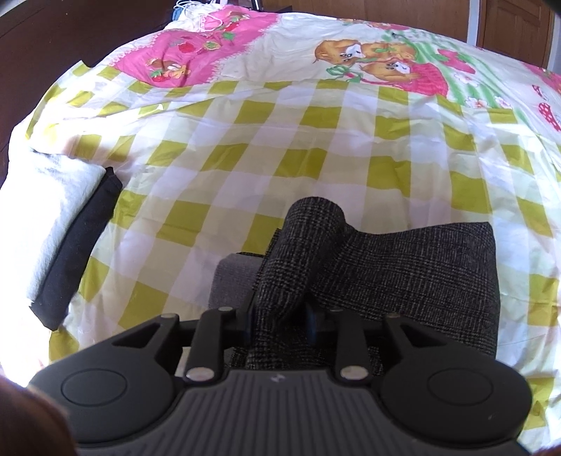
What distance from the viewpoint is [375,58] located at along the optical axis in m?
0.505

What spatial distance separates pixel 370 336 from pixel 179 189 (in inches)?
12.59

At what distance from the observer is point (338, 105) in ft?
1.265

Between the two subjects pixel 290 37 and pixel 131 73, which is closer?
pixel 131 73

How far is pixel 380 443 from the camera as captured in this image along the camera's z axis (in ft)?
0.111

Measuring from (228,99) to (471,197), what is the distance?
42.7cm

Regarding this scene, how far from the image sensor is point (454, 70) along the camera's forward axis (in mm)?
428

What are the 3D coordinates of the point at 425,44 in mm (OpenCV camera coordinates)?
(462, -595, 546)

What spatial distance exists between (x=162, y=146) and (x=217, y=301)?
0.337 meters

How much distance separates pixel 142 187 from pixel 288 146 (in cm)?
22.4

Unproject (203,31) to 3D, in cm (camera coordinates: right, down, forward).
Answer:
(-30.0, -84.9, 80.7)

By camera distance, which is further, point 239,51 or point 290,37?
point 290,37

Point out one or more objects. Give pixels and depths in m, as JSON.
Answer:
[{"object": "bed", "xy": [280, 147], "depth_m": 0.347}]

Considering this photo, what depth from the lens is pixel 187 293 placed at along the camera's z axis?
25.4cm

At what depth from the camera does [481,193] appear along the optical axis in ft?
0.802

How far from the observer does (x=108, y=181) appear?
330 mm

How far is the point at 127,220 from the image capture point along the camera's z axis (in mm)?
325

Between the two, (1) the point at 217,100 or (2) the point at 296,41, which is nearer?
(1) the point at 217,100
